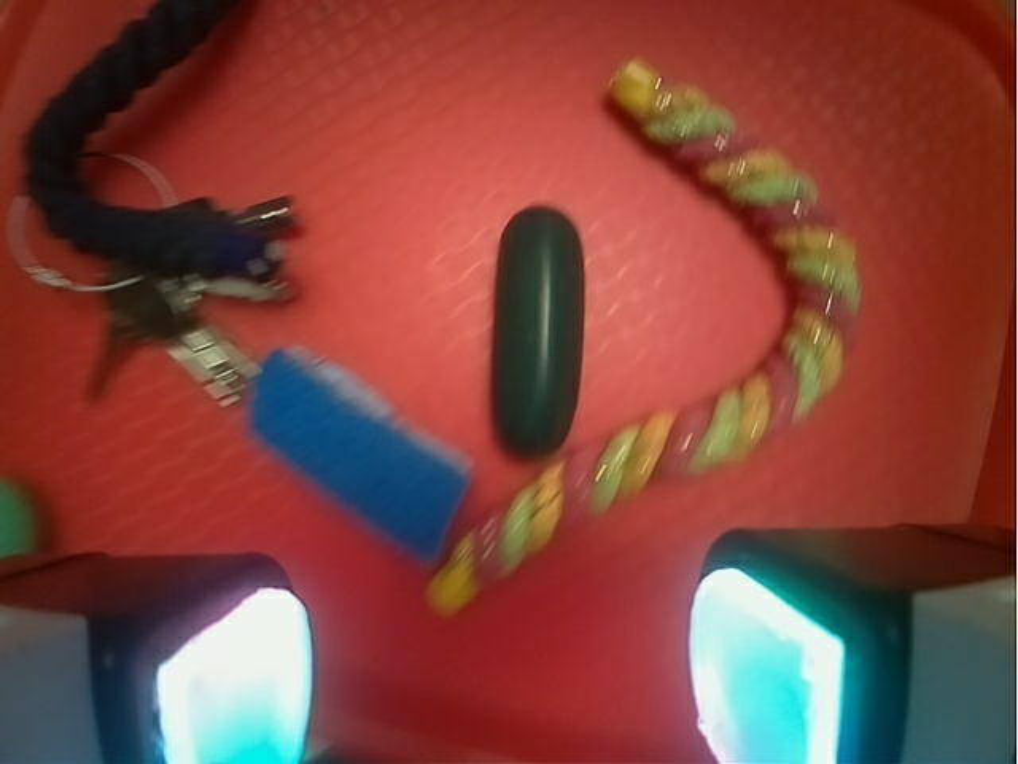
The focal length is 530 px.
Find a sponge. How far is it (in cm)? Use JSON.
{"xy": [315, 414], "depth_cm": 16.3}
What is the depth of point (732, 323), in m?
0.17
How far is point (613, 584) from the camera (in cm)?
16.6
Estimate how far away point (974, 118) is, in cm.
16.5
